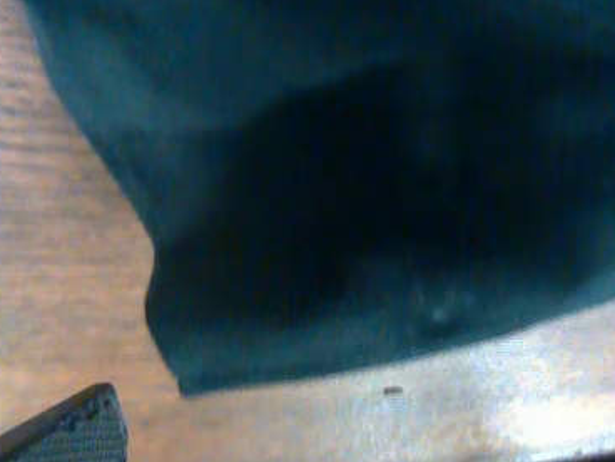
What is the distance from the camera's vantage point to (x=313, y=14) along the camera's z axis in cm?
8.6

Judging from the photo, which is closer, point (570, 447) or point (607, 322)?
point (607, 322)

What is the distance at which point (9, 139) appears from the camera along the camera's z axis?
0.096m

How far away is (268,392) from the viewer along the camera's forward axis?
158 millimetres

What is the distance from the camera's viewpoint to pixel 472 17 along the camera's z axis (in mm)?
92

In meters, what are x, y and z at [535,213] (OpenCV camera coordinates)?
(0.041, -0.003, 0.092)

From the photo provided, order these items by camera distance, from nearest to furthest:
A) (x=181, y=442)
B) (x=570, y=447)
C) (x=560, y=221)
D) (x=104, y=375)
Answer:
(x=560, y=221)
(x=104, y=375)
(x=181, y=442)
(x=570, y=447)

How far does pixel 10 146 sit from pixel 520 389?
0.172 metres

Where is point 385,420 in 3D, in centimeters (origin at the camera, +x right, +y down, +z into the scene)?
(2.7, 6.4, 18.3)

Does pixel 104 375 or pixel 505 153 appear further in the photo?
pixel 104 375

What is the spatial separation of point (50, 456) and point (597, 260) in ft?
0.305

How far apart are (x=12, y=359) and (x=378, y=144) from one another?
0.092m

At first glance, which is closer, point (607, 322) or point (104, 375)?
point (104, 375)

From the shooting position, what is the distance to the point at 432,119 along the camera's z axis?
0.319 ft

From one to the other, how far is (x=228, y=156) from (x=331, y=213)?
0.069 feet

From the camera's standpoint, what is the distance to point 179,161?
3.98 inches

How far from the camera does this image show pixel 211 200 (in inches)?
4.07

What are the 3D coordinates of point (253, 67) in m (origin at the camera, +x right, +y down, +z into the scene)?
(-0.009, -0.027, 0.090)

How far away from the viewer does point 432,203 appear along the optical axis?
96 mm

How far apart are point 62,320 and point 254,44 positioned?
7.4cm

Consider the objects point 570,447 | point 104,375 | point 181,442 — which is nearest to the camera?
point 104,375

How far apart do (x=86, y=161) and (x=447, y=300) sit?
0.222 feet

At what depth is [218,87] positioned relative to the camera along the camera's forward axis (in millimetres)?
92
